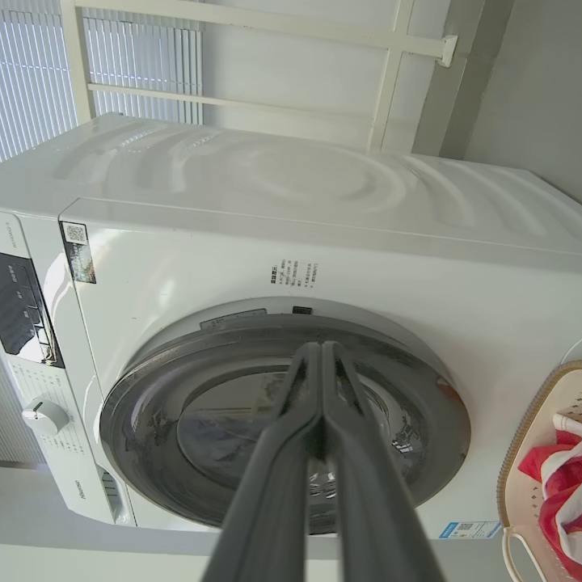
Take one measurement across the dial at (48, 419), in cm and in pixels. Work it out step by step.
Actual span ~ 5.3 cm
Edges: (30, 402), (59, 430)
Apparent span = sqrt((59 - 30)**2 + (430 - 402)**2) = 40 px
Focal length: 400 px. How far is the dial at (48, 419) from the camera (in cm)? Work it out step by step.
Distance from the camera = focal length * actual span / apparent span = 400 * 5.3 / 40 = 53.0 cm
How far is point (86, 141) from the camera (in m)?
0.59
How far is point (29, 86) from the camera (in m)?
1.07
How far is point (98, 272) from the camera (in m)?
0.41
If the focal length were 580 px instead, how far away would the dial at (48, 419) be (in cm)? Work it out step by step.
Distance from the camera = focal length * actual span / apparent span = 580 * 5.3 / 40 = 76.8 cm
